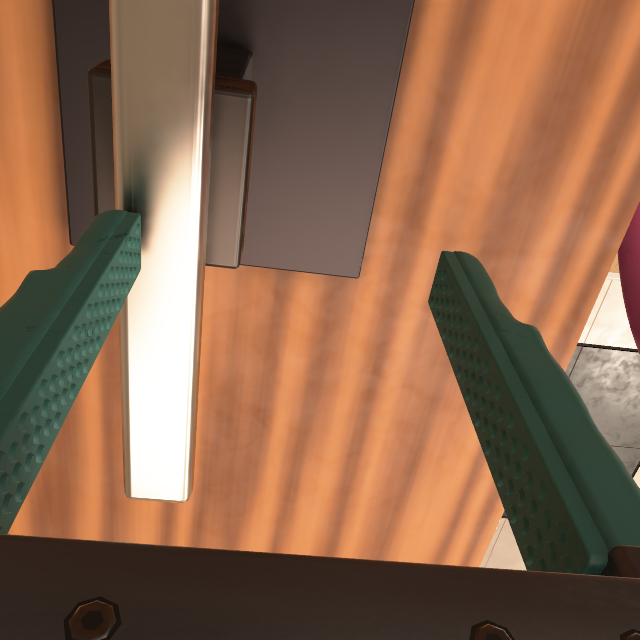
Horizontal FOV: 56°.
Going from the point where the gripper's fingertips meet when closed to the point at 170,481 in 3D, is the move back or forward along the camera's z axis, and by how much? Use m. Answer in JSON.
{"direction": "forward", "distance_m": 0.050}

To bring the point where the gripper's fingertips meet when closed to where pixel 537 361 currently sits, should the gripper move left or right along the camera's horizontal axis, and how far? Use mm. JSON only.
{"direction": "right", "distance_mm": 52}

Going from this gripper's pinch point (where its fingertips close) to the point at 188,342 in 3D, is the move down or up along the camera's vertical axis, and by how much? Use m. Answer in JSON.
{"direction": "down", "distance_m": 0.024}

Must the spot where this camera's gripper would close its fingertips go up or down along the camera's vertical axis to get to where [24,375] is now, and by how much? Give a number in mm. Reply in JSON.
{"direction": "down", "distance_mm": 26}

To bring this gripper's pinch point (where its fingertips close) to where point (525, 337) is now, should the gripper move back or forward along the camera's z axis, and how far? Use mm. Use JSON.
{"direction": "back", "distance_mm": 38}

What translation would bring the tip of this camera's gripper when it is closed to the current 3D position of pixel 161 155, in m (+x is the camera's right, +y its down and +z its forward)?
(-0.033, -0.026, -0.011)

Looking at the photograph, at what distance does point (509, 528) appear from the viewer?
1764mm

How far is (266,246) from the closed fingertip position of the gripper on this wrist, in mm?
229

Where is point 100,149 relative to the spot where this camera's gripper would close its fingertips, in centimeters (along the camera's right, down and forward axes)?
(-5.4, -3.2, 0.4)

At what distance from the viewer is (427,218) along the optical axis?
405 millimetres

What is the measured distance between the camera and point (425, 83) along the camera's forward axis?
361 millimetres

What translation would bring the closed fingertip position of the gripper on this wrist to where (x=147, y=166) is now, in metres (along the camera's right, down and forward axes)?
(-0.037, -0.023, -0.009)

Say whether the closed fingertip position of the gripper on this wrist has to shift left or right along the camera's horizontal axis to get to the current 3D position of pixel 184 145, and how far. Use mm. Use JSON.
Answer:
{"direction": "left", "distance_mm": 27}

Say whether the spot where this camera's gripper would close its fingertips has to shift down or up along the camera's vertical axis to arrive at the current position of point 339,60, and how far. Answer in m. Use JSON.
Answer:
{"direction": "up", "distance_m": 0.127}

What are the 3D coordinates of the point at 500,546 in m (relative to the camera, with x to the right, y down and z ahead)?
(0.539, 0.676, 1.805)

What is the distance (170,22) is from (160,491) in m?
0.15

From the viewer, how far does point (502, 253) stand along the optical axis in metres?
0.42

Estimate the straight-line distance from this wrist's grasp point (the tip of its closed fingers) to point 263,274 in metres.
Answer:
0.26
